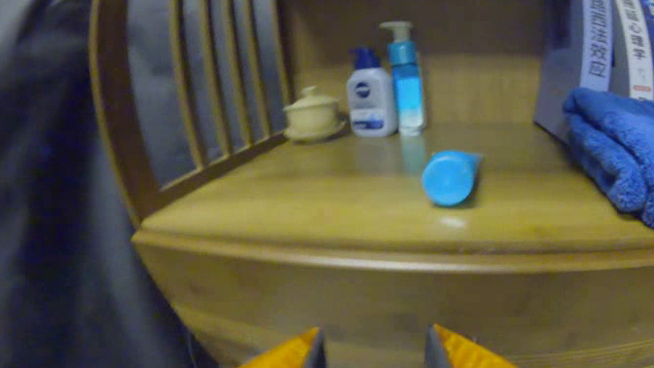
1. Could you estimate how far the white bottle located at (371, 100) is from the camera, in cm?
39.4 centimeters
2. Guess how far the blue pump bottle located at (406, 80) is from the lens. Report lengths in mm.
381 millimeters
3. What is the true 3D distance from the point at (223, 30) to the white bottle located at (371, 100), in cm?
22.7 centimeters
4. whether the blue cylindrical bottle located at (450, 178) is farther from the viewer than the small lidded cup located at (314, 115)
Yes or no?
No
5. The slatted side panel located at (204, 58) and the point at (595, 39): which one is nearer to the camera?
The point at (595, 39)
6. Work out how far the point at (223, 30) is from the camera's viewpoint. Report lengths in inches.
14.1 inches
